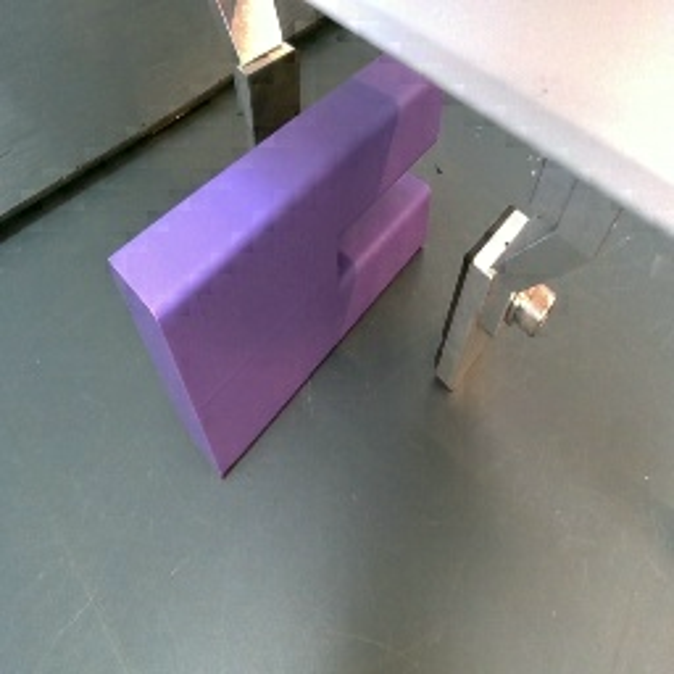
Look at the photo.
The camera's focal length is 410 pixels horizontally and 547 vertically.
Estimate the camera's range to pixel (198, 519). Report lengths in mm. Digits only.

112

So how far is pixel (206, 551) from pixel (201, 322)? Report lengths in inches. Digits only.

1.9

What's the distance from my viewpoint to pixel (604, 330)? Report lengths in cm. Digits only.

13.8

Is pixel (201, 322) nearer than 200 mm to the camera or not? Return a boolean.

true

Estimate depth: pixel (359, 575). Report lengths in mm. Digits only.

103

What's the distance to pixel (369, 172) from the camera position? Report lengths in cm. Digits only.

11.3

